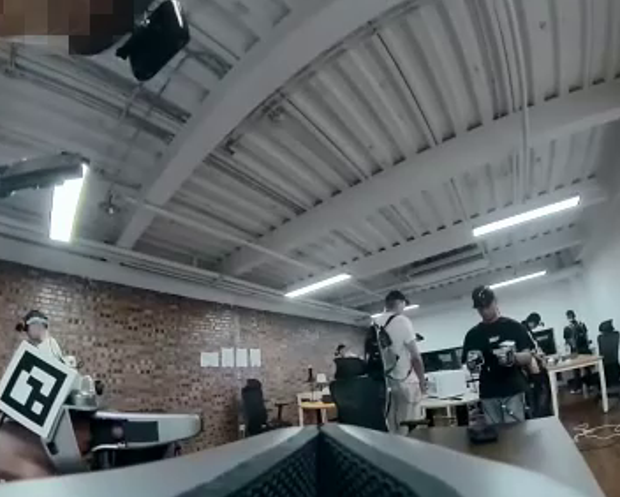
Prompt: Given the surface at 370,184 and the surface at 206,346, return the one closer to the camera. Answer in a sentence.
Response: That would be the surface at 370,184.

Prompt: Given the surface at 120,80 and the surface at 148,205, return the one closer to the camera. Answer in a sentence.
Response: That would be the surface at 120,80.

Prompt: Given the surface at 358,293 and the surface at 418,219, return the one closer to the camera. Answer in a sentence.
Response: That would be the surface at 418,219.

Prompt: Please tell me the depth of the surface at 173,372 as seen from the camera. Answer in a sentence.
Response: The camera is 3.15 m from the surface at 173,372.

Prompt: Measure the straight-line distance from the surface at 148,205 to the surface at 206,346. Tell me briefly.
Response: Approximately 2.45 m.

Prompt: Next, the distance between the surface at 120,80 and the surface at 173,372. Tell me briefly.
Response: roughly 3.36 m

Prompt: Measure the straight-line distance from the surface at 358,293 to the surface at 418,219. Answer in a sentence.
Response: It comes to 2.27 m.

